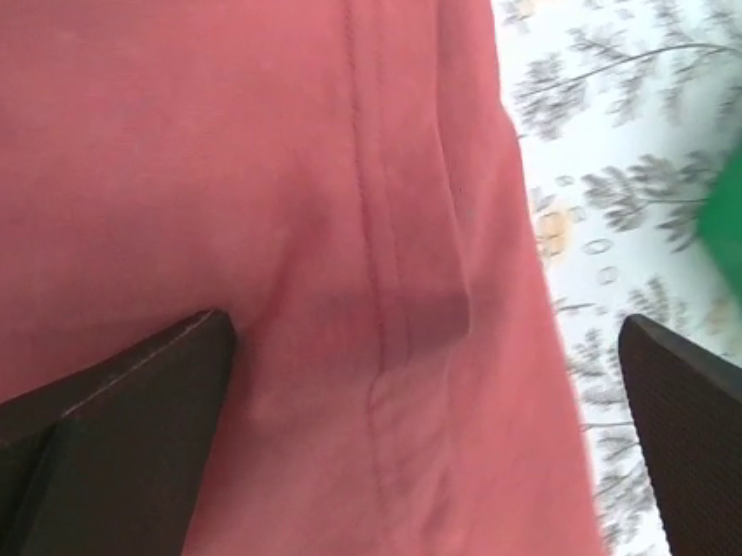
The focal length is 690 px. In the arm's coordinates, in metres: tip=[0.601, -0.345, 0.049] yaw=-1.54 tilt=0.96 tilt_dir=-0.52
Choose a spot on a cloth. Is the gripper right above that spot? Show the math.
Cloth: pixel (188, 67)
Going straight down, the gripper lands at: (377, 313)
Error right in the image ≈ -0.041 m
Error up in the image ≈ 0.054 m
Image right, in the arm's axes = (cos(yaw), sin(yaw)) = (cos(-1.54), sin(-1.54)) = (0.031, -1.000)
Image up, in the arm's axes = (-sin(yaw), cos(yaw)) = (1.000, 0.031)
Move = error right · image right + error up · image up = -0.041 · (0.031, -1.000) + 0.054 · (1.000, 0.031) = (0.053, 0.043) m
Target = tip + move = (0.601, -0.345) + (0.053, 0.043) = (0.654, -0.302) m
Distance to move = √(0.053² + 0.043²) = 0.068 m
Lined up (within 0.02 m)? 0.068 ≥ 0.02, so no
